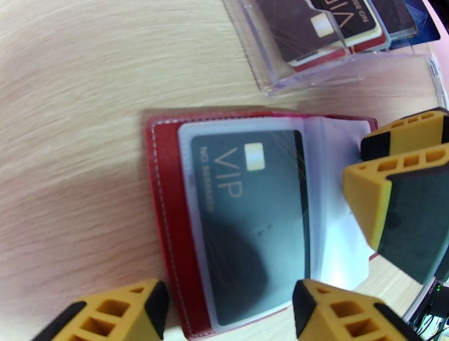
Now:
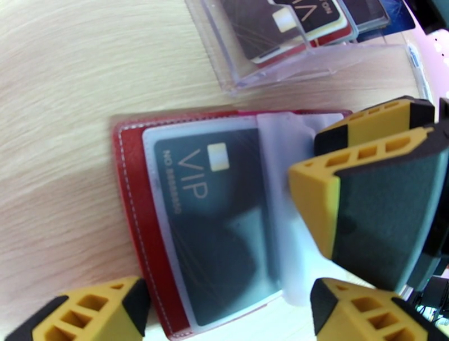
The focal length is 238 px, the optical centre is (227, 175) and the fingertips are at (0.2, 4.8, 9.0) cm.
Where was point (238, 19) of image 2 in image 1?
[276, 22]
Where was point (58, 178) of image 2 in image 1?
[88, 170]
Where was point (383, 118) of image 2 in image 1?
[420, 127]
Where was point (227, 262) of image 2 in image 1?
[258, 262]
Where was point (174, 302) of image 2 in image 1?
[197, 301]
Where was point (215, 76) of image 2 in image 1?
[252, 76]
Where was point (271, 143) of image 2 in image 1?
[315, 145]
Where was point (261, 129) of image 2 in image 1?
[301, 131]
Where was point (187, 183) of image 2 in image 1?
[223, 181]
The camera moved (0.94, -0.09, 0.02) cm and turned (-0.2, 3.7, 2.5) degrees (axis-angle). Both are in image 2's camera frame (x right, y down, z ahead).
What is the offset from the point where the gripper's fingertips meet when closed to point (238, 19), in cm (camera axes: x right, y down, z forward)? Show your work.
Same point in image 1: (276, 22)
Lens distortion: too large to triangulate
Estimated depth: about 10.0 cm
Right of the camera: about 0.6 cm
Down from the camera: about -7.9 cm
From the fingertips = (right, down, depth) - fingertips = (0.6, -7.9, 10.0) - (0.2, 4.8, 9.0) = (0.4, -12.7, 1.0) cm
Between the fingers? no
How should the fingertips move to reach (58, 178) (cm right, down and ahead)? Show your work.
Same point in image 1: (88, 170)
Lens distortion: small
With the camera's turn undone = (88, 170) rotated by (0.2, -3.7, -2.5) degrees = (66, 176)
Shift in x = 66 - 58 = 8 px, too small to triangulate
Estimated depth: about 7.8 cm
Right of the camera: about -7.0 cm
Down from the camera: about 0.1 cm
From the fingertips = (right, down, depth) - fingertips = (-7.0, 0.1, 7.8) - (0.2, 4.8, 9.0) = (-7.2, -4.7, -1.2) cm
Between the fingers? no
